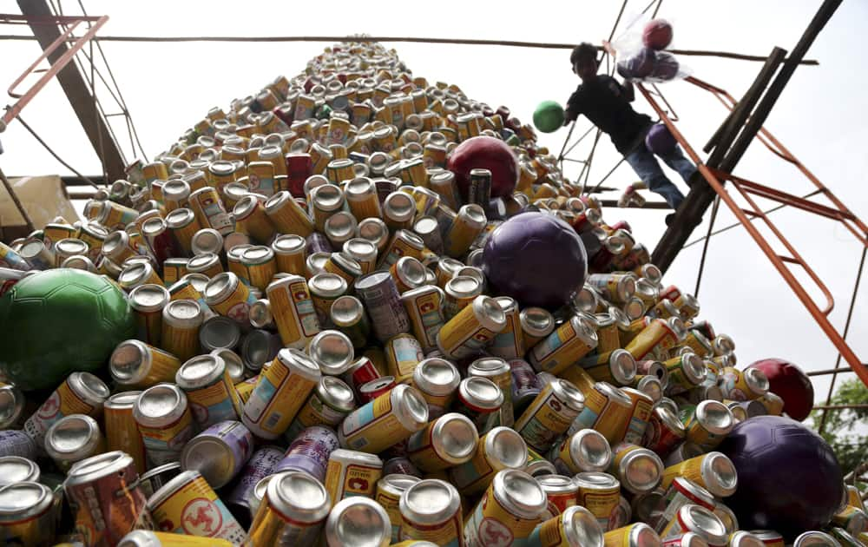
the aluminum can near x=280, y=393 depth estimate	0.716 metres.
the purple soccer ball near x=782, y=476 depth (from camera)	0.790 metres.
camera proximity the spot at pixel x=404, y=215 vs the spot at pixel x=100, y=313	The spot at pixel x=100, y=313.
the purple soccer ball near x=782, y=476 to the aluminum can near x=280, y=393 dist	0.664 metres.
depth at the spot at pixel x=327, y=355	0.785 metres.
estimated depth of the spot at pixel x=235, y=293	0.840 metres.
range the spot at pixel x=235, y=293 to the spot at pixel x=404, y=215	0.329 metres.
